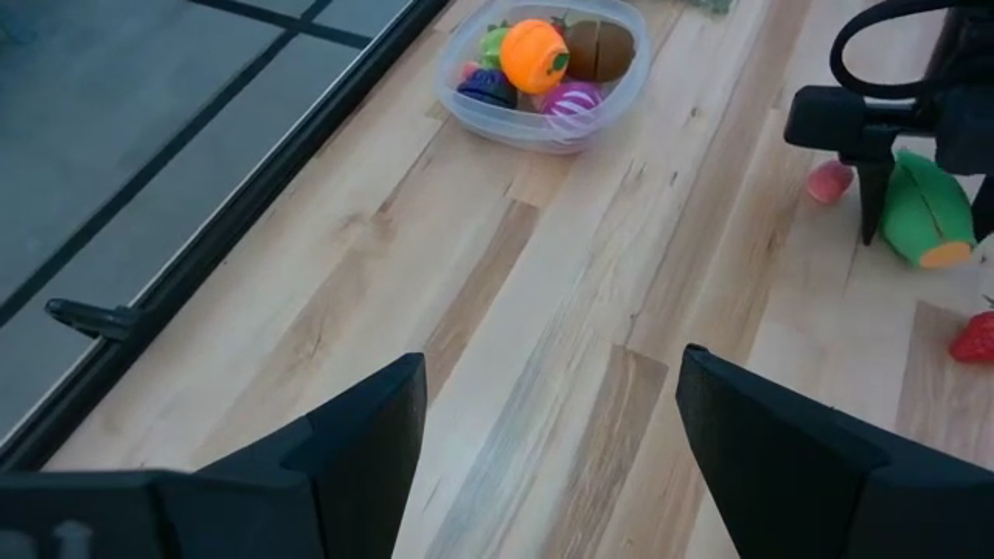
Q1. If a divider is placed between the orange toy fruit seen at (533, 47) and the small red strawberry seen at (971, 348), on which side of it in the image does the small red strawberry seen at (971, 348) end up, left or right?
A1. right

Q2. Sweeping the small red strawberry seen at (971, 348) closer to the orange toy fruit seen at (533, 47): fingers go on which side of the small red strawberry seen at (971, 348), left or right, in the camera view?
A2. right

